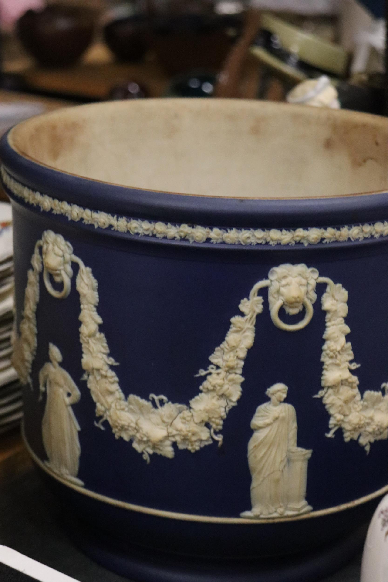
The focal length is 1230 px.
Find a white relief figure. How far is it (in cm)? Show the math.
Position in the image: (60, 418)
Opposite edges: (52, 343), (67, 479)
Apparent size = sqrt((67 - 52)**2 + (479 - 343)**2) = 137 px
Real size ~ 7.3 cm
Depth = focal length * real size / apparent size = 1230 * 7.3 / 137 = 65.5 cm
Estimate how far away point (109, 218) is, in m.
0.60
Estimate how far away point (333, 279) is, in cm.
60.5
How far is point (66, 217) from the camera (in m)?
0.61
